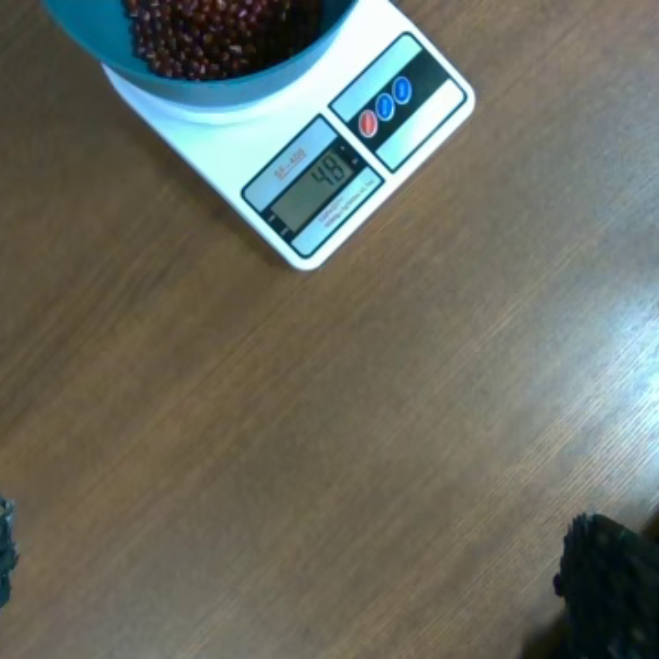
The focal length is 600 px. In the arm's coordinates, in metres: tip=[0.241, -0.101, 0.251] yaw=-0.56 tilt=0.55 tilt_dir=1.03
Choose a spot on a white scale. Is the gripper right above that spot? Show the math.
White scale: at (306, 156)
Going straight down, the gripper lands at: (300, 429)
Error right in the picture ≈ 0.003 m
Error up in the picture ≈ 0.159 m
Picture right, in the arm's axes = (cos(yaw), sin(yaw)) = (cos(-0.56), sin(-0.56)) = (0.847, -0.531)
Picture up, in the arm's axes = (-sin(yaw), cos(yaw)) = (0.531, 0.847)
Move = error right * picture right + error up * picture up = 0.003 * (0.847, -0.531) + 0.159 * (0.531, 0.847) = (0.087, 0.133) m
Goal = tip + move = (0.241, -0.101) + (0.087, 0.133) = (0.328, 0.032) m
Length of the move = sqrt(0.087^2 + 0.133^2) = 0.159 m
Lined up (within 0.02 m)? 0.159 >= 0.02, so no
